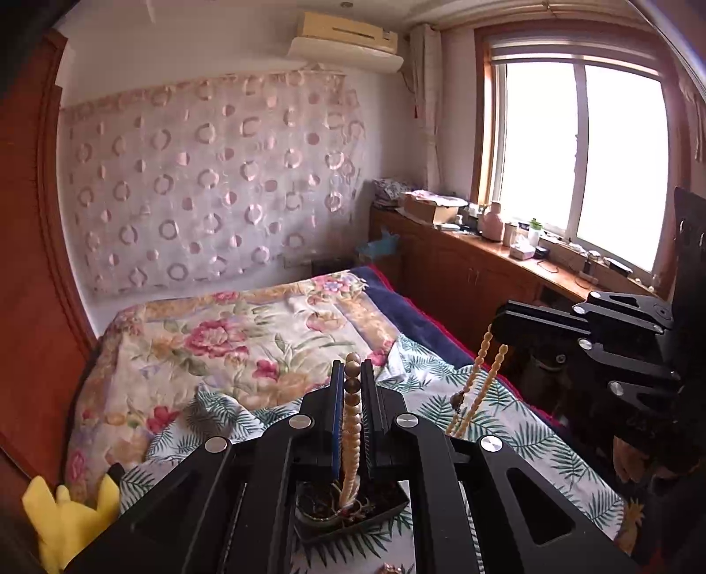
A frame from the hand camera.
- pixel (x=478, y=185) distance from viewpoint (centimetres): 168
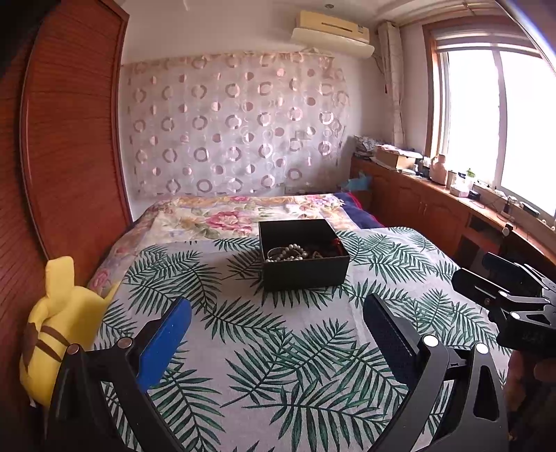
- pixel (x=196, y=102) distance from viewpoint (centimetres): 163
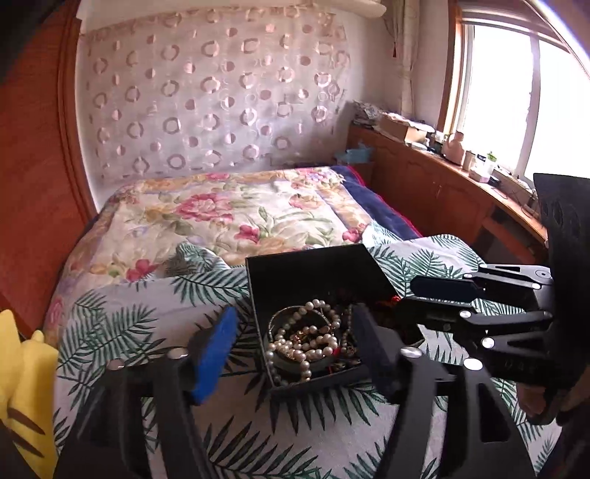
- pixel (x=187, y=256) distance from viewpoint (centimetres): 59
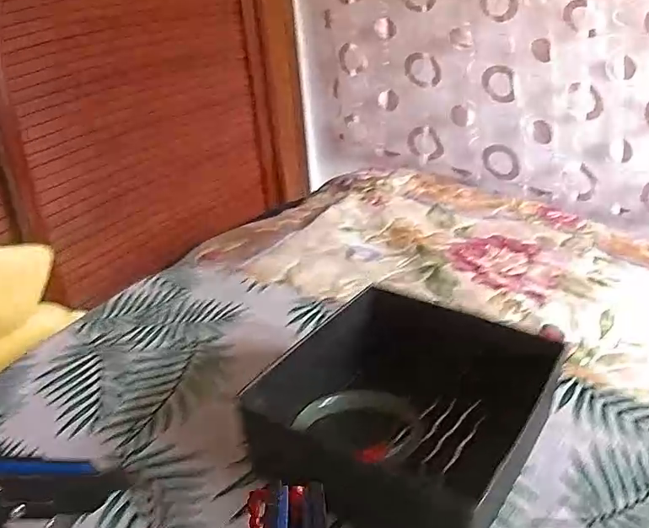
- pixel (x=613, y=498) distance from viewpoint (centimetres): 23
